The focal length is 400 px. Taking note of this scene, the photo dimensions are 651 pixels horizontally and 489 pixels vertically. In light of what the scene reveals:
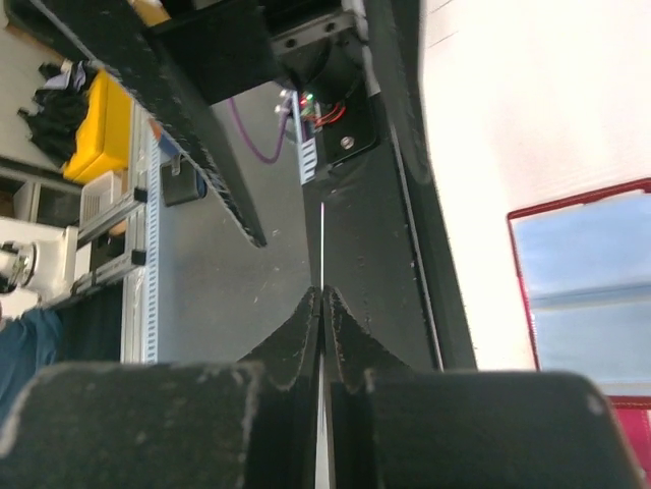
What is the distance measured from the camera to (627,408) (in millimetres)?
268

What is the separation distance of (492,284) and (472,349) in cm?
5.9

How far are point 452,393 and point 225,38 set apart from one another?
17.2cm

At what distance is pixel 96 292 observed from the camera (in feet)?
2.69

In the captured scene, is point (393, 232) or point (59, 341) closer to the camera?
point (393, 232)

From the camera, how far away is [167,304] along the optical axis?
0.64 m

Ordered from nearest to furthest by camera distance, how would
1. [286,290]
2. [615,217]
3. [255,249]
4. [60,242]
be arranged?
1. [615,217]
2. [286,290]
3. [255,249]
4. [60,242]

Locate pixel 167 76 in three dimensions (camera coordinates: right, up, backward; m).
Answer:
(-0.055, 0.060, -0.136)

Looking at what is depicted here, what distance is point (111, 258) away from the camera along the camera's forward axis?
80.8 cm

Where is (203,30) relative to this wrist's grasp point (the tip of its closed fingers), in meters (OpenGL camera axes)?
(-0.047, 0.104, -0.006)

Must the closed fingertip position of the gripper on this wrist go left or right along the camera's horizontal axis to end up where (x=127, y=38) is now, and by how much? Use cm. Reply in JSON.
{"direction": "left", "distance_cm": 6.3}

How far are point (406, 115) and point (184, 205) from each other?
1.872 feet

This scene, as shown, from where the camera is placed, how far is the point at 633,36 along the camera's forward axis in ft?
1.01

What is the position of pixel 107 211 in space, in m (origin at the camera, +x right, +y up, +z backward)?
(-0.453, 0.079, -0.814)

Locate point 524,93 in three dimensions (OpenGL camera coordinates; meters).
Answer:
(0.177, 0.140, -0.352)

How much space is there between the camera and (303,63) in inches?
15.04

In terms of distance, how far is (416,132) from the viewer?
6.20 inches

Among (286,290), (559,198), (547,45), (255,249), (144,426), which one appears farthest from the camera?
(255,249)

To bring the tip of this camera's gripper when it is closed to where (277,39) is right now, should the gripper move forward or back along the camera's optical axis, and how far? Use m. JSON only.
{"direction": "forward", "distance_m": 0.031}

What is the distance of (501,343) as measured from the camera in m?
0.33

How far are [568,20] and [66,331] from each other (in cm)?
103.6

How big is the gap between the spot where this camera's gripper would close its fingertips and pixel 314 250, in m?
0.32

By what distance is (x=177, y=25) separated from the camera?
0.15 meters

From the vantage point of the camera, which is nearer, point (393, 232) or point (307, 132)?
point (393, 232)

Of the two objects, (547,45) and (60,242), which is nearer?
(547,45)

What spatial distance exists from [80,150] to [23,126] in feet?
1.52

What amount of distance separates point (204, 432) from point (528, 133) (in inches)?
15.08
